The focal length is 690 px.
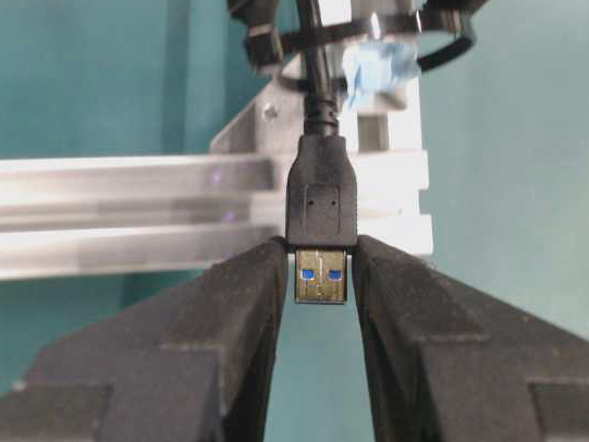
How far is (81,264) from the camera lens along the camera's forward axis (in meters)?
0.18

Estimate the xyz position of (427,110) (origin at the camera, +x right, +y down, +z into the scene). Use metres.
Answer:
(0.043, -0.036, 0.224)

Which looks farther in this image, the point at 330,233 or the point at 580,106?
the point at 580,106

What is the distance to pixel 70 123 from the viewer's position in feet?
0.67

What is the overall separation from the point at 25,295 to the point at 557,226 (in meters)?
0.17

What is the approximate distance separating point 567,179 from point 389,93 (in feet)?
0.27

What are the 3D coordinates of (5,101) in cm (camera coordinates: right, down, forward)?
(-8.3, -3.4, 20.1)

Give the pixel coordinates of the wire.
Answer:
(322, 208)

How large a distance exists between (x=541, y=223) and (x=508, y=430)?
181 mm

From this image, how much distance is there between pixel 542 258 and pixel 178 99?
12.9 centimetres

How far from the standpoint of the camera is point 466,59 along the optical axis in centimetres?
22.7

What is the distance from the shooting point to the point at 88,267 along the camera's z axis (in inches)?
7.06

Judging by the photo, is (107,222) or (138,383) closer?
(138,383)

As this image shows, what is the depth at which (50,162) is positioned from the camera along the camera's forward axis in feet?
0.58

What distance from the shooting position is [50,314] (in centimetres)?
11.5

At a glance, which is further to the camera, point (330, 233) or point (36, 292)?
point (36, 292)

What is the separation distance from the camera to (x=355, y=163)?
0.19 m

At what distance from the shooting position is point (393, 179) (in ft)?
0.63
